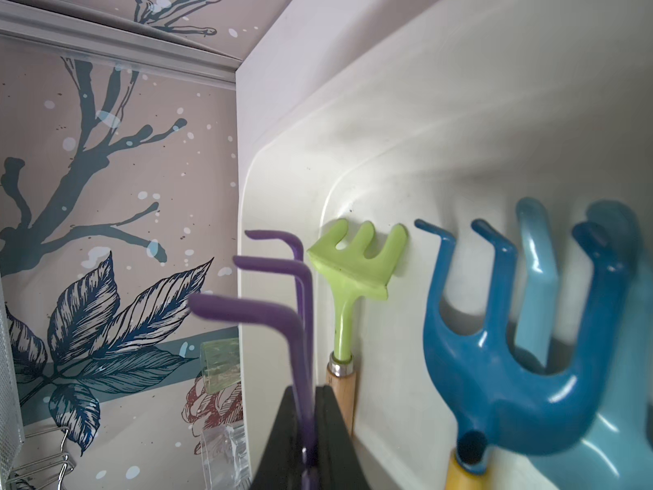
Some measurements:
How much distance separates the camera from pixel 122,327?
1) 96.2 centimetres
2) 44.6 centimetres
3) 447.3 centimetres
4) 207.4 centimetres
2

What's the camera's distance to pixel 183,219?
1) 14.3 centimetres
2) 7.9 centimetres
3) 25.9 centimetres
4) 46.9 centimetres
4

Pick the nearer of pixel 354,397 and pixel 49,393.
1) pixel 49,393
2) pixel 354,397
2

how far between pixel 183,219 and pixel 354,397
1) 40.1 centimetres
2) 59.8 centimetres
1

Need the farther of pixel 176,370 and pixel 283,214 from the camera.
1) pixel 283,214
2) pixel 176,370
2

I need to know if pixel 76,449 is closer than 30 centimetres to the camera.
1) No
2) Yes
1

